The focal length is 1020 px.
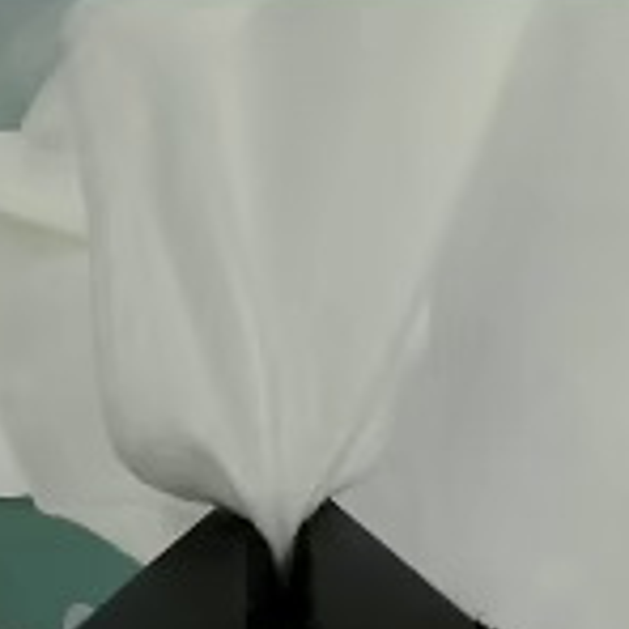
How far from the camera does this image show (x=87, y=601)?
0.297 metres

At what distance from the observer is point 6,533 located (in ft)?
0.933

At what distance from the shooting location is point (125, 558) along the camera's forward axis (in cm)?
30.1

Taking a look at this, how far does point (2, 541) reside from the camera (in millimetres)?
283

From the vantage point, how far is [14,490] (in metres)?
0.272

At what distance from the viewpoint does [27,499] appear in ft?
0.932

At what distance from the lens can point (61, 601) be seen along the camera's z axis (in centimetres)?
29.3
